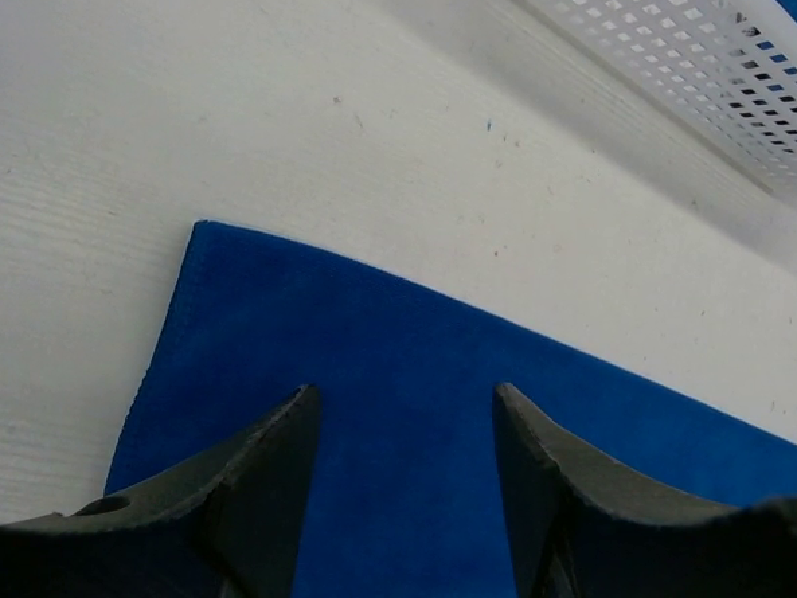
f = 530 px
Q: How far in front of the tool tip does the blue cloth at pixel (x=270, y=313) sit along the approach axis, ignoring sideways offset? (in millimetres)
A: 53 mm or so.
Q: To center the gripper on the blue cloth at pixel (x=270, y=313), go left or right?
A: Going by the photo, left.
